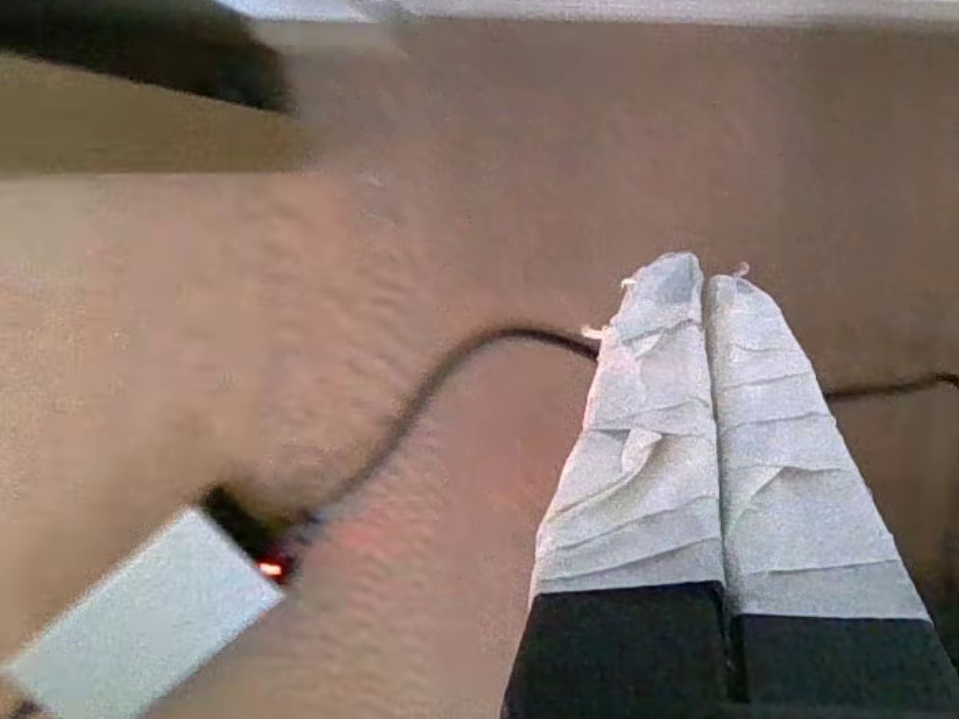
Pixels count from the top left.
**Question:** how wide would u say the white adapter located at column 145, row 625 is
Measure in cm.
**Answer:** Roughly 10.5 cm.

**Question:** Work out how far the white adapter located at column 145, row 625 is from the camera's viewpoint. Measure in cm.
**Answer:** Roughly 71.3 cm.

